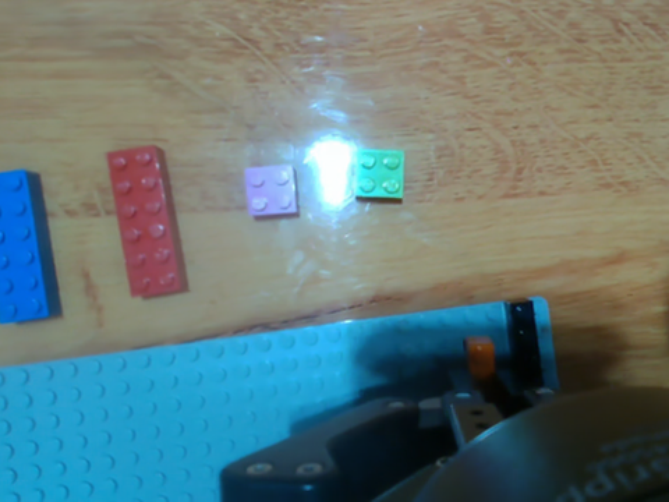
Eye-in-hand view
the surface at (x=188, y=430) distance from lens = 21.4 cm
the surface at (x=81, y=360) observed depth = 21.4 cm
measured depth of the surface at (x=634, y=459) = 7.5 cm
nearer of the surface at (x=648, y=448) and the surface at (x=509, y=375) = the surface at (x=648, y=448)
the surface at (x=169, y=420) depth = 21.4 cm
